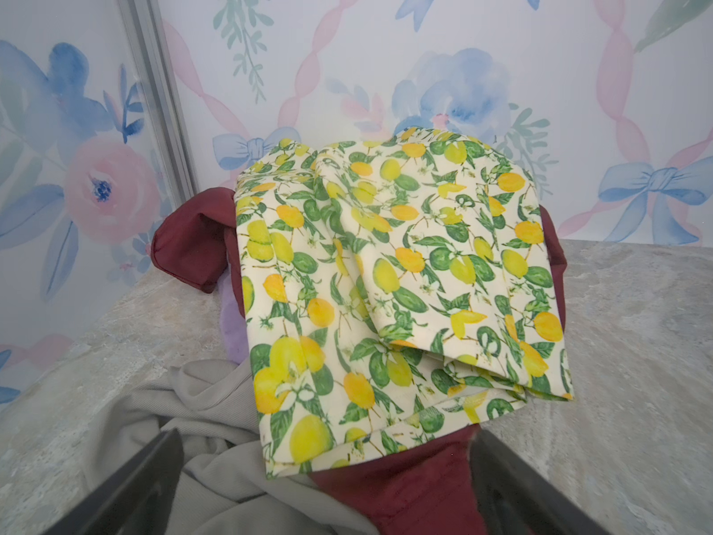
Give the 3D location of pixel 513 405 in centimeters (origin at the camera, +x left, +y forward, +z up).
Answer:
(-10.8, 21.9, -9.0)

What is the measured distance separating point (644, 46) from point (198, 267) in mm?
546

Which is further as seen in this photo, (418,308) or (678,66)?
(678,66)

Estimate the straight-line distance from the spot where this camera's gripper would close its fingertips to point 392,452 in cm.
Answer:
10.4

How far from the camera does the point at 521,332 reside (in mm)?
220

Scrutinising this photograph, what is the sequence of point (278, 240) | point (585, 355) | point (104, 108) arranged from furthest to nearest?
point (104, 108) → point (585, 355) → point (278, 240)

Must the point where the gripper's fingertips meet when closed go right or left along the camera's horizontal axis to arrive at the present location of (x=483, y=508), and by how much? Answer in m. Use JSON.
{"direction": "right", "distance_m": 0.046}

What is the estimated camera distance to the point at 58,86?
277 mm

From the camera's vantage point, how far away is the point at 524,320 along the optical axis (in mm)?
225

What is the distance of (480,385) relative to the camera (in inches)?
8.59

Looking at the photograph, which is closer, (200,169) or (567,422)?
(567,422)

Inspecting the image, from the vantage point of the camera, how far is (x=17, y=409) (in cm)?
19.7

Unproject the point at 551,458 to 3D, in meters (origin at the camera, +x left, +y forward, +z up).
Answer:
(-0.126, 0.208, -0.117)

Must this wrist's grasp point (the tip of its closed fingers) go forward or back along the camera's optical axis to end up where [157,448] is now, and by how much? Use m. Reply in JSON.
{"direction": "back", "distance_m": 0.017}

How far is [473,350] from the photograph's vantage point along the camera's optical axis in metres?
0.18

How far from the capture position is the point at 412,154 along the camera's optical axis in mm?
296

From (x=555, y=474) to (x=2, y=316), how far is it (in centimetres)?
45.2

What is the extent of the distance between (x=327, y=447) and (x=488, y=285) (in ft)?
0.51

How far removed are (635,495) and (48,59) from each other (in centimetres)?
57.1

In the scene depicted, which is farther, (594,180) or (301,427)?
(594,180)

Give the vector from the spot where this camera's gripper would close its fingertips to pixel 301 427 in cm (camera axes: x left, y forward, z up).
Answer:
(1.8, 5.5, -2.3)

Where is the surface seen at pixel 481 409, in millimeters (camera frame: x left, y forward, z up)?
(-85, 216, -92)

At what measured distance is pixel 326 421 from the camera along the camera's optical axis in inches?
6.15

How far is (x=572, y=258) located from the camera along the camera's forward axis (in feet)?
1.38

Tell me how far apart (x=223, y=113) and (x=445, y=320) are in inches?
16.69

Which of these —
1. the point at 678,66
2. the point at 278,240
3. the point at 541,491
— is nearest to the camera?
the point at 541,491

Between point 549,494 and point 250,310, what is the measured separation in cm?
14.9
